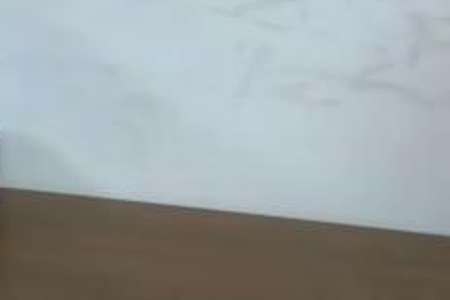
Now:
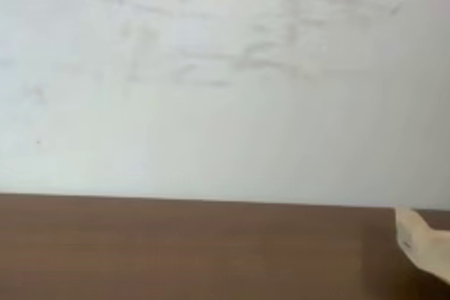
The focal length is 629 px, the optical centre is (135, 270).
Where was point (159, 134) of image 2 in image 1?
[265, 150]
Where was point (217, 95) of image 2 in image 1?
[328, 114]
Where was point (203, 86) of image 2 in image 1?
[315, 104]
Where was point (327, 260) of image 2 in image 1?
[433, 292]
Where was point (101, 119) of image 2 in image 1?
[208, 131]
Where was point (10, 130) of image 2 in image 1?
[117, 137]
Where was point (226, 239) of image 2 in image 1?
[327, 261]
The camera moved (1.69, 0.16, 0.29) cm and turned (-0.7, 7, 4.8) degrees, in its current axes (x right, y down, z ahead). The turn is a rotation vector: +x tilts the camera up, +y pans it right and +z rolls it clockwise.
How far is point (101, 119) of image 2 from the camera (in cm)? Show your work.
Same point in image 1: (208, 131)
Lens distortion: small
Without the rotation = (208, 131) rotated by (0.7, -7, -4.8) degrees = (119, 121)
Shift in x = 119 - 101 = 18 px
Pixels from centre = 119 - 135 = -16 px
Depth = (focal length * move right - pixels from centre * move ahead) / shift = (629 * 1.69 - (-16) * 0.29) / 18 = (1063.01 - (-4.64)) / 18 = 1067.65 / 18 = 59.3 cm
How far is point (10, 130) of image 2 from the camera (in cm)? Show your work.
Same point in image 1: (117, 137)
Lens distortion: small
Without the rotation = (117, 137) rotated by (0.7, -7, -4.8) degrees = (28, 133)
Shift in x = 28 - 10 = 18 px
Pixels from centre = 28 - 135 = -107 px
Depth = (focal length * move right - pixels from centre * move ahead) / shift = (629 * 1.69 - (-107) * 0.29) / 18 = (1063.01 - (-31.03)) / 18 = 1094.04 / 18 = 60.8 cm
